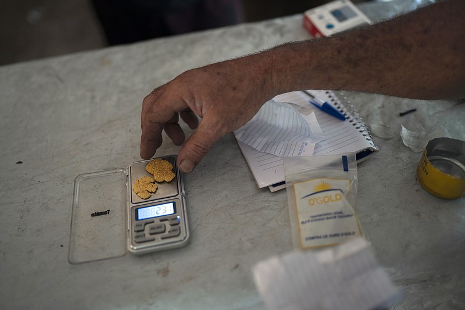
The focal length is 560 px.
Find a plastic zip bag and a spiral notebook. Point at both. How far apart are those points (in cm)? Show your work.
Plastic zip bag: at (322, 199), depth ≈ 61.1 cm
Spiral notebook: at (330, 145), depth ≈ 66.7 cm
Difference in the image plane ≈ 6.4 cm
Depth difference = 66.7 - 61.1 = 5.6 cm
Distance = √(difference in the image plane² + depth difference²) = √(6.4² + 5.6²) = 8.5 cm
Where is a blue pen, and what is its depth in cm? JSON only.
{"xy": [324, 106], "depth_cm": 71.0}
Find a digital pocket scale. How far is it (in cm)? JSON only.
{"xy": [126, 214], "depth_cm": 63.0}
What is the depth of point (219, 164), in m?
0.68
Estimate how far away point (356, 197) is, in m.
0.63
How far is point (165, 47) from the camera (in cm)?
86.0
